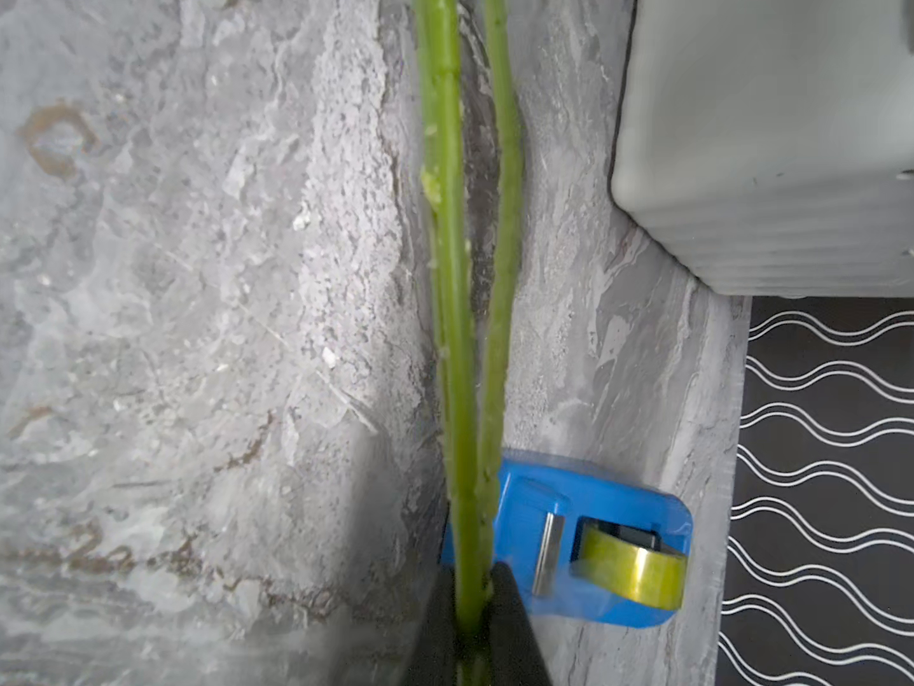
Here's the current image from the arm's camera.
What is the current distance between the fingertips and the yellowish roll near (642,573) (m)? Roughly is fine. approximately 0.10 m
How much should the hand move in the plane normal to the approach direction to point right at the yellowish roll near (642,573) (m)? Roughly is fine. 0.06 m right, then 0.06 m down
